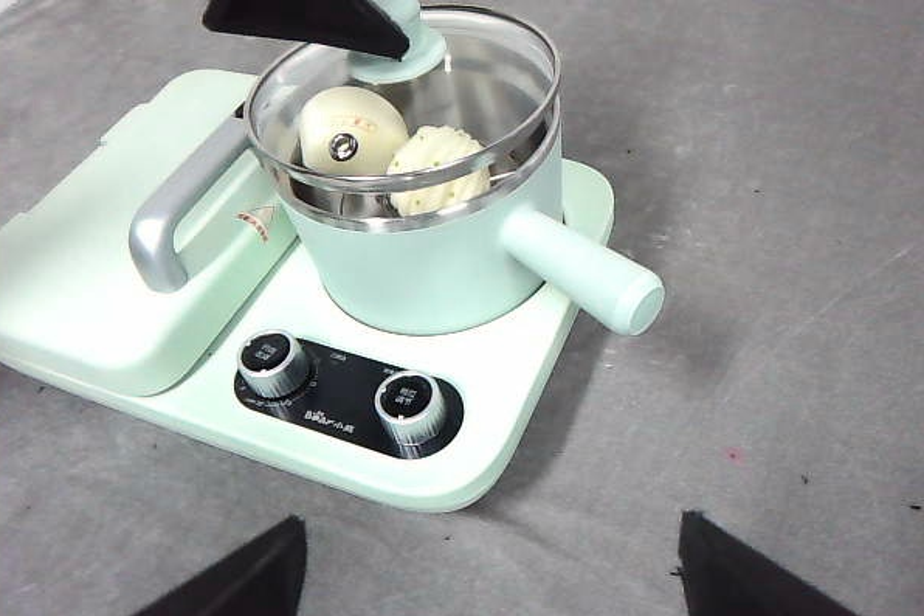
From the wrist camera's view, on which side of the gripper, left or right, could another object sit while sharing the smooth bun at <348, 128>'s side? Left
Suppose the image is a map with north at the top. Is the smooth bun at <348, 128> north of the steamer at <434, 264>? Yes
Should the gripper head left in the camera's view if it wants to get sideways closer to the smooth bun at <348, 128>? Yes
